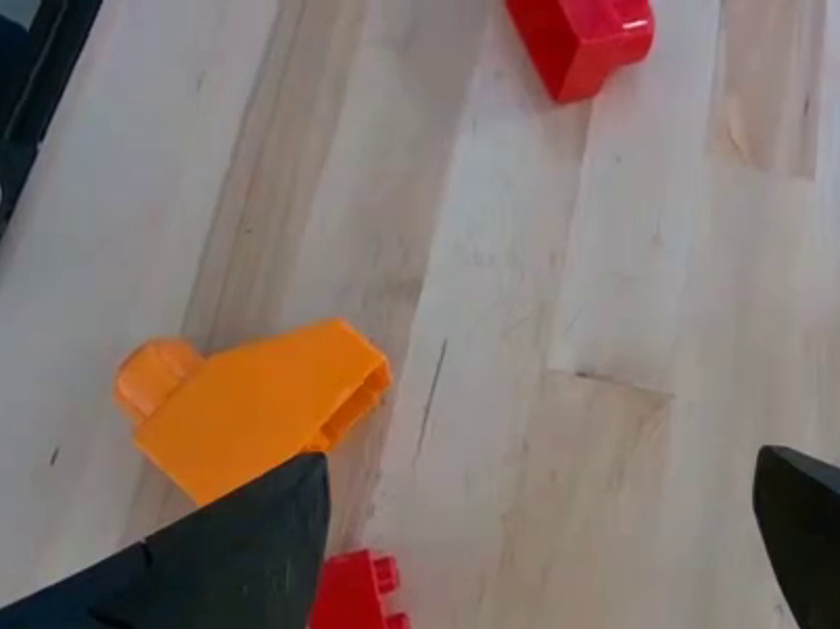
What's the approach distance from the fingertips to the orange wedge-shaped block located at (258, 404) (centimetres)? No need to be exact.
about 8 cm
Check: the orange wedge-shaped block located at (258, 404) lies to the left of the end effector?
yep
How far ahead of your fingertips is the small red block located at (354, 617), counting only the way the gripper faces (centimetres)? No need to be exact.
about 5 cm
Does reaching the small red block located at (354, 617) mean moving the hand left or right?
left
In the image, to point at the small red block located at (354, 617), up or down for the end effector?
down
